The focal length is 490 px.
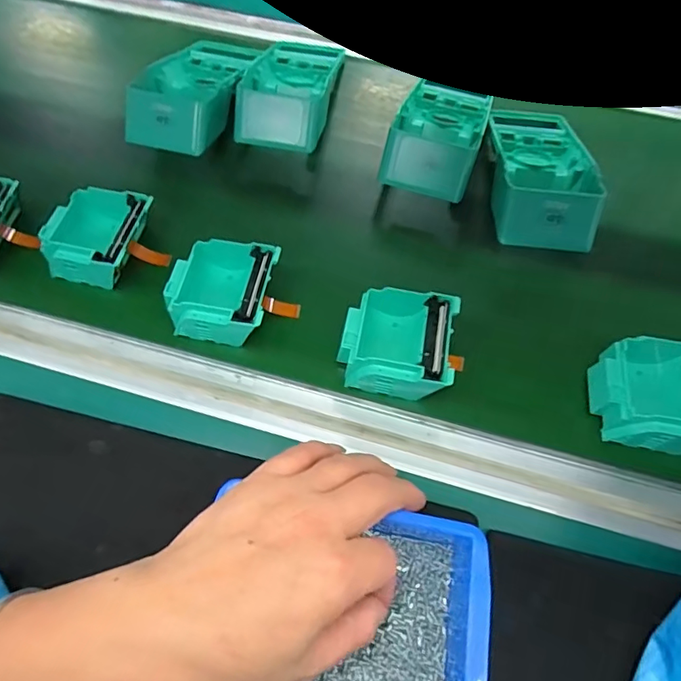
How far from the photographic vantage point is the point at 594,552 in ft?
0.972

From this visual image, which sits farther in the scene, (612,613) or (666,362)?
(666,362)

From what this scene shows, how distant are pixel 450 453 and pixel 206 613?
0.197 metres

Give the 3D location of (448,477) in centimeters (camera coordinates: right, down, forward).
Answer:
(7.3, 9.3, 33.5)

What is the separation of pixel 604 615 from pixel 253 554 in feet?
0.681

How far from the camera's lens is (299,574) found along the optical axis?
21.2 cm

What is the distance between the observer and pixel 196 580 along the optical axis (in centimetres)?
21.1

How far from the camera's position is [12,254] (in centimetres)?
43.3

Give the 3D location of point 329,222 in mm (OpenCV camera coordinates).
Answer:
(-12, -120, 504)

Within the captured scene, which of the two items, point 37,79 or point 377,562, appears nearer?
point 377,562

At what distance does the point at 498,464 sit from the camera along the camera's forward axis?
0.340 m

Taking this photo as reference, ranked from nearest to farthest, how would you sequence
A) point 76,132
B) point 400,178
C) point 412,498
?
point 412,498 < point 400,178 < point 76,132

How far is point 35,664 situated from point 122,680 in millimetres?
38

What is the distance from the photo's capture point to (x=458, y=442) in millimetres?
350

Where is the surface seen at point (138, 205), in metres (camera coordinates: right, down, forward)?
(-0.167, -0.111, 0.403)

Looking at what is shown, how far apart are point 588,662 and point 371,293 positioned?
0.261 m

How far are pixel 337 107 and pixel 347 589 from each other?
0.478 metres

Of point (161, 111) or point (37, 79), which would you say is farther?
point (37, 79)

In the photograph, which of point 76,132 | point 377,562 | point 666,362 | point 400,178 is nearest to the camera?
point 377,562

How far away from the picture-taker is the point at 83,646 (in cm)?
19.9

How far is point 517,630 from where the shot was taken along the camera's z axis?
29.0 centimetres

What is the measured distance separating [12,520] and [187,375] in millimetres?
139

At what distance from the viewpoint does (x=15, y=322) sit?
1.253 ft
